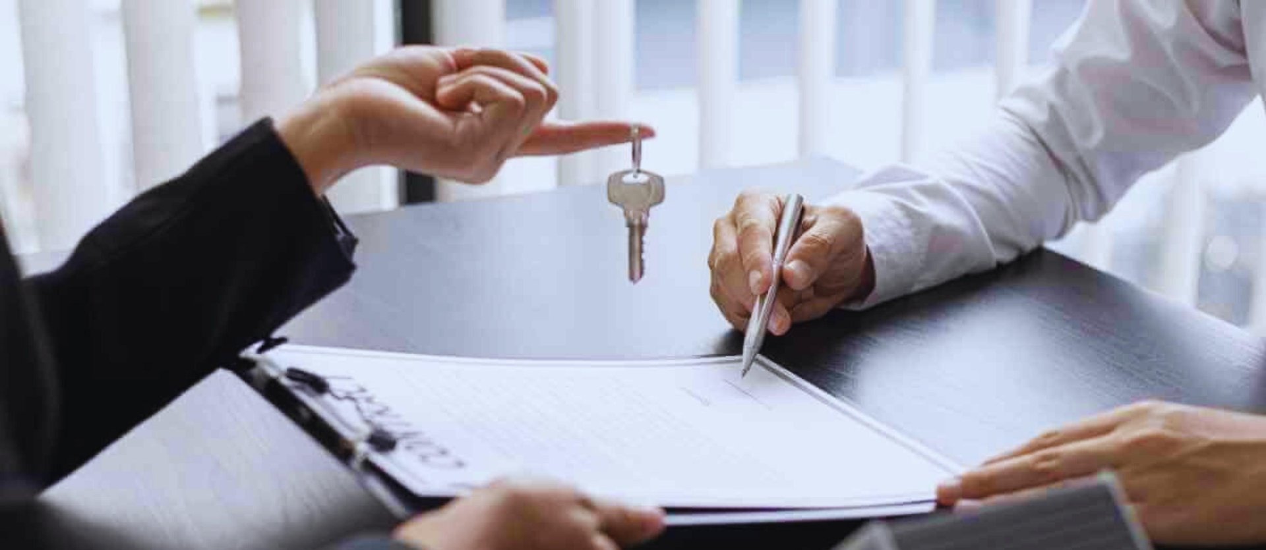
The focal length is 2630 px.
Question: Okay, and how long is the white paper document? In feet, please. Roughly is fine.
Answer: About 1 foot

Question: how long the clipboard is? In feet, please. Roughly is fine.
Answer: About 1 foot

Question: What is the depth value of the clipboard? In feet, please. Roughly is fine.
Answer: About 4 feet

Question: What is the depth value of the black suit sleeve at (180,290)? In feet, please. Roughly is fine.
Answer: About 4 feet

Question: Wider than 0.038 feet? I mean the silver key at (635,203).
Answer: Yep

